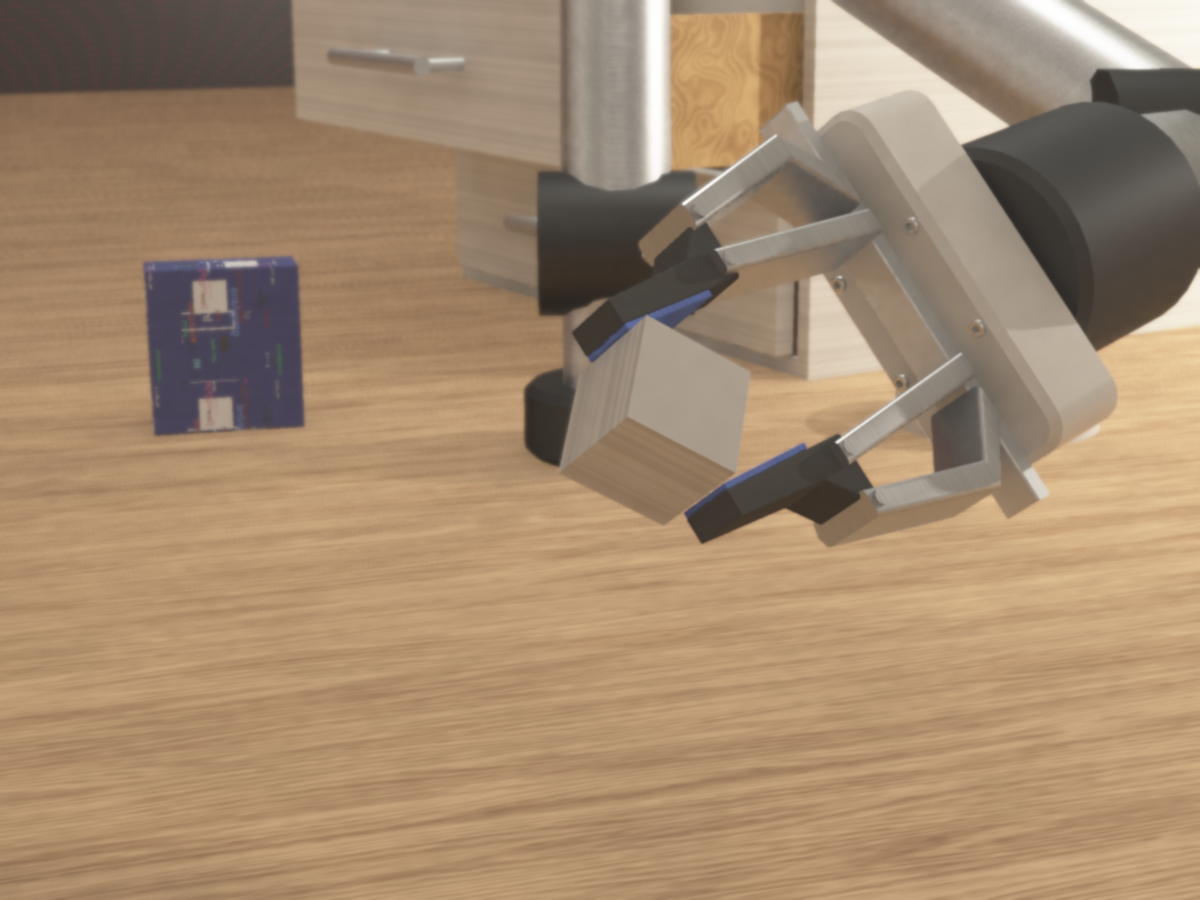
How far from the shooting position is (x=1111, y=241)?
0.580 m

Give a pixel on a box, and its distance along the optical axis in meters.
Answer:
(224, 344), 1.013 meters

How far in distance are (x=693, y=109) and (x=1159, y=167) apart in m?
0.499

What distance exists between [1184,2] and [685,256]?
815 mm

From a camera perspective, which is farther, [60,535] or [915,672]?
[60,535]

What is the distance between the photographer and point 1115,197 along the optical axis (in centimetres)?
58.7

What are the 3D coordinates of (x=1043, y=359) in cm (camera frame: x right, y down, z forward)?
(12.3, -2.5, 55.9)

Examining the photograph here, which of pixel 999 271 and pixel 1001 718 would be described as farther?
pixel 1001 718

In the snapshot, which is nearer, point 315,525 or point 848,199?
point 848,199

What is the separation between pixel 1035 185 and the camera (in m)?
0.574

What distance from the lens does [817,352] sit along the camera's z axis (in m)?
1.138

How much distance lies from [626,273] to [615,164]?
51 mm

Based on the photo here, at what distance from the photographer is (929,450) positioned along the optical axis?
38.74 inches

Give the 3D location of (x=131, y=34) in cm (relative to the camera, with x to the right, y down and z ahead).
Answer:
(-74.9, -66.4, 322.8)

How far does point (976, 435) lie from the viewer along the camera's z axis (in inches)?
21.69

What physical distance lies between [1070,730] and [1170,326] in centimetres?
69.9

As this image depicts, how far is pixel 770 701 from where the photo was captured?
0.664 m

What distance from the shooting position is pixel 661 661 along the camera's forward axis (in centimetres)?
70.0
